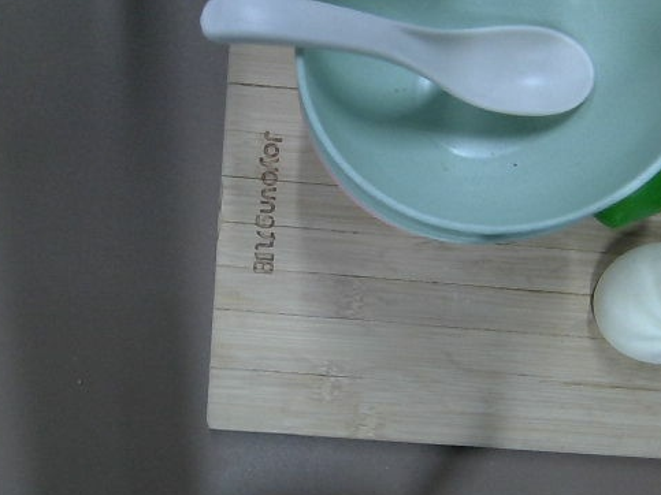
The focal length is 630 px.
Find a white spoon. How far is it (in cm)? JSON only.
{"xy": [511, 70], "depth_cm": 24.6}
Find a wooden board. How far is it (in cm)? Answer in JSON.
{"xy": [383, 334], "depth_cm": 32.6}
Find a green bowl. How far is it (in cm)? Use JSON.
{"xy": [450, 170], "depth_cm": 25.6}
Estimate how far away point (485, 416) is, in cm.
33.3
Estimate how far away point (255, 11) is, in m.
0.209
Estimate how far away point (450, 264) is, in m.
0.322
